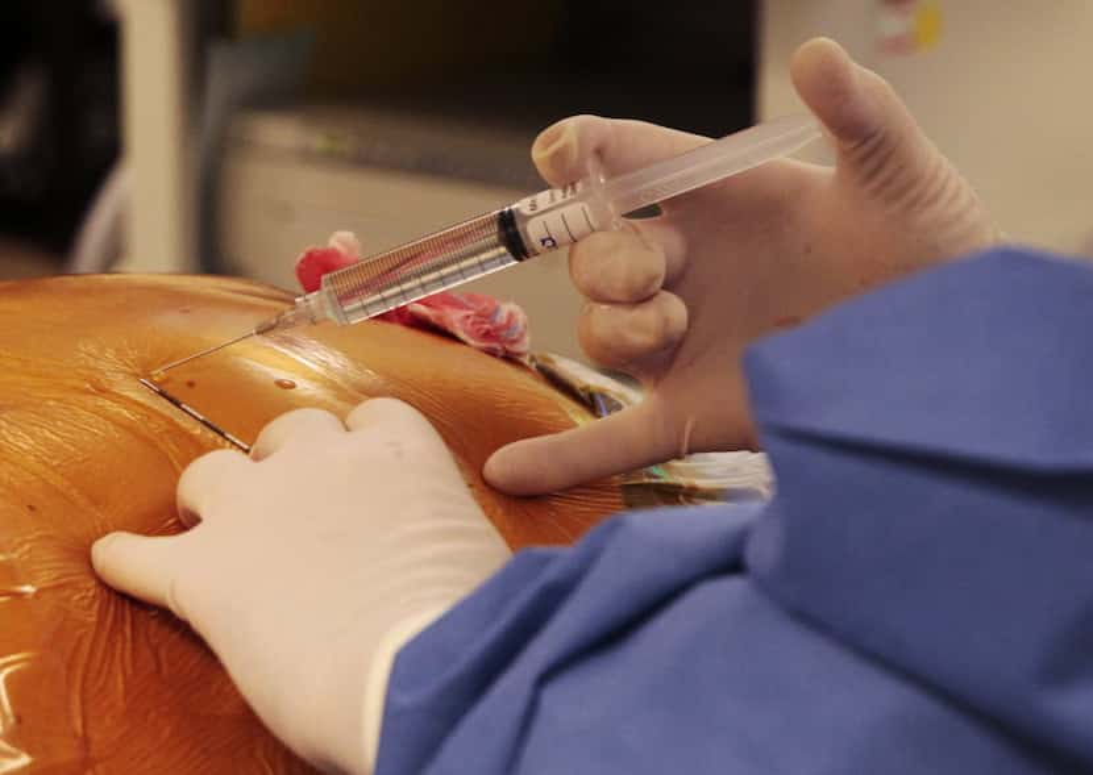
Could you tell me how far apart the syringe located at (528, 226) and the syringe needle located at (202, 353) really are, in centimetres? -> 10.3 cm
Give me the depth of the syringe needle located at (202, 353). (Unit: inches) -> 27.0 in
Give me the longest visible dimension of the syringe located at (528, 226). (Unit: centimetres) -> 19.1 cm
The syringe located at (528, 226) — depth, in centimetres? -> 65.6 cm
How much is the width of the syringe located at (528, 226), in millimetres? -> 15 mm
